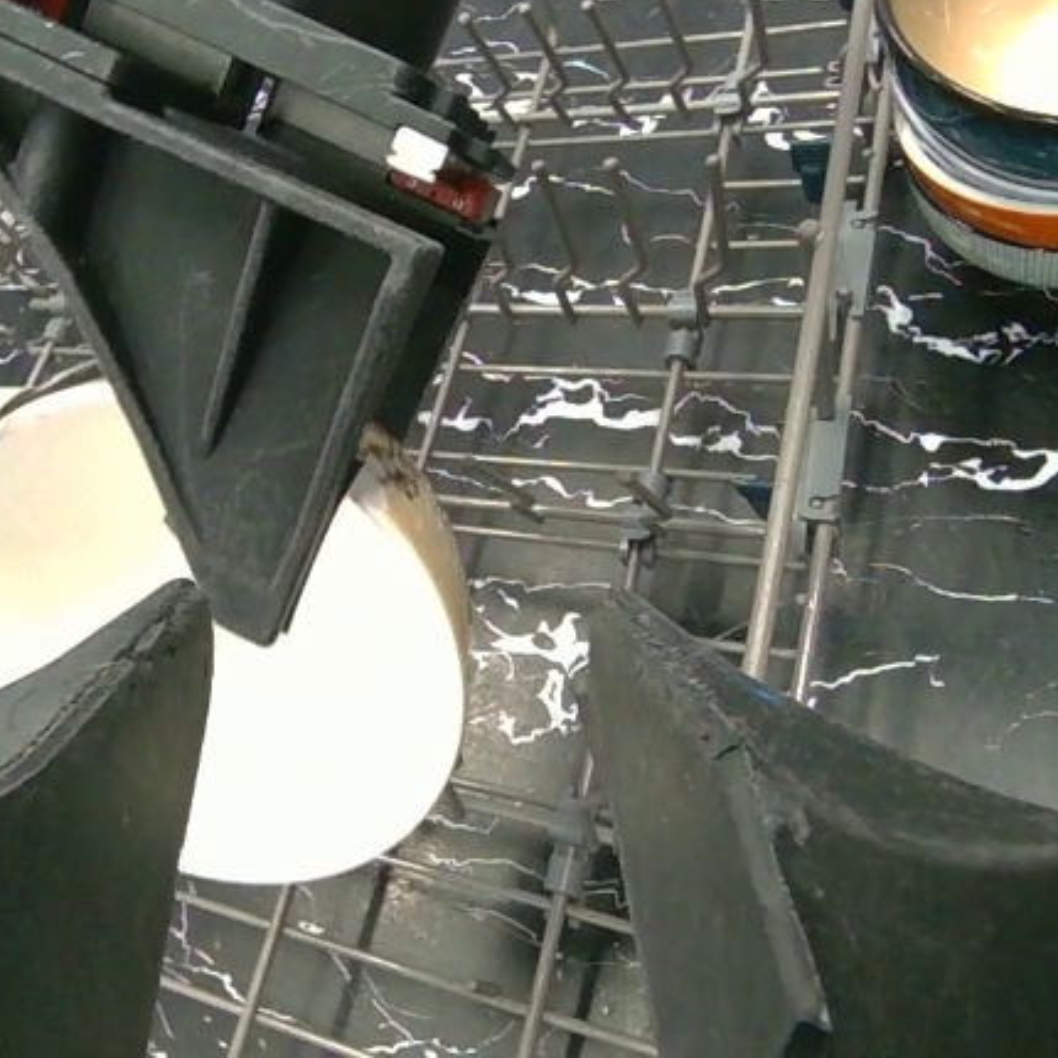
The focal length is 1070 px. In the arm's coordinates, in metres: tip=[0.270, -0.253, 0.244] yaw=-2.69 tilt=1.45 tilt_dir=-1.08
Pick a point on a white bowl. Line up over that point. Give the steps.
White bowl: at (335, 707)
Where the gripper would land: (662, 905)
Error right in the image ≈ -0.040 m
Error up in the image ≈ 0.014 m
Image right, in the arm's axes = (cos(yaw), sin(yaw)) = (cos(-2.69), sin(-2.69)) = (-0.900, -0.436)
Image up, in the arm's axes = (-sin(yaw), cos(yaw)) = (0.436, -0.900)
Move = error right * image right + error up * image up = -0.040 * (-0.900, -0.436) + 0.014 * (0.436, -0.900) = (0.042, 0.005) m
New position = tip + move = (0.270, -0.253) + (0.042, 0.005) = (0.312, -0.248) m
Distance to move = sqrt(0.042^2 + 0.005^2) = 0.042 m
Lined up before moving (within 0.02 m)? 0.042 >= 0.02, so no
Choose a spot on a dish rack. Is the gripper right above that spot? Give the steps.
Dish rack: at (631, 419)
Where the gripper would land: (662, 905)
Error right in the image ≈ 0.010 m, ignoring height (the point only appears left of the landing spot because of the viewpoint)
Error up in the image ≈ 0.181 m
Image right, in the arm's axes = (cos(yaw), sin(yaw)) = (cos(-2.69), sin(-2.69)) = (-0.900, -0.436)
Image up, in the arm's axes = (-sin(yaw), cos(yaw)) = (0.436, -0.900)
Move = error right * image right + error up * image up = 0.010 * (-0.900, -0.436) + 0.181 * (0.436, -0.900) = (0.070, -0.167) m
New position = tip + move = (0.270, -0.253) + (0.070, -0.167) = (0.340, -0.420) m
Distance to move = sqrt(0.070^2 + (-0.167)^2) = 0.181 m
Lined up (within 0.02 m)? 0.181 >= 0.02, so no
